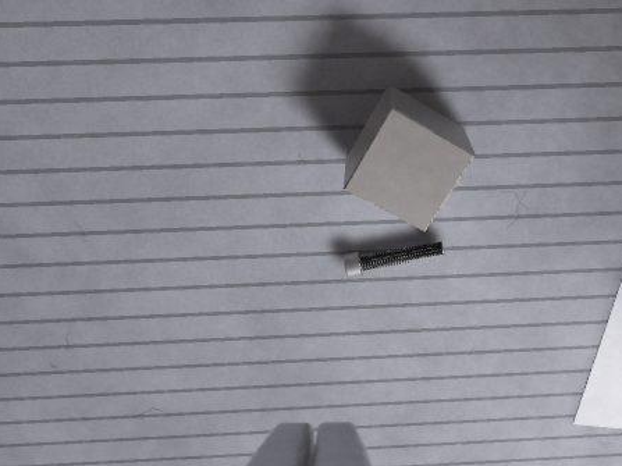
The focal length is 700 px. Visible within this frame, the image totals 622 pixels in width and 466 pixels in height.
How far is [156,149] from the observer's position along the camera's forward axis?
0.799ft

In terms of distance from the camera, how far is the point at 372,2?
0.218m

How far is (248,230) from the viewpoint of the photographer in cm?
25.3

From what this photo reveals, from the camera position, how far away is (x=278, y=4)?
0.221 metres

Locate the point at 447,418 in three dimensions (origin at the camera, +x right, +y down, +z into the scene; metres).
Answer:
(0.056, 0.077, 0.283)

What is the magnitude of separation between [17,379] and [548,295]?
8.16 inches

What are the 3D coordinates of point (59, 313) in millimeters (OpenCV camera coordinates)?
(-91, 30, 273)

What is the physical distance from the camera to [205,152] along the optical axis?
0.796 ft

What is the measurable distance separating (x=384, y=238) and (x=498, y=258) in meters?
0.043

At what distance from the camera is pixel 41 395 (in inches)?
11.43

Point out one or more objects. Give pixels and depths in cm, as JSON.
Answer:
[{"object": "bolt", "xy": [387, 259], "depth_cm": 24.6}, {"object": "cube", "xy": [407, 159], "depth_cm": 20.7}]

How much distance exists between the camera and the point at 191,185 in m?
0.248

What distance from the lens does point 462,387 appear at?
276 millimetres
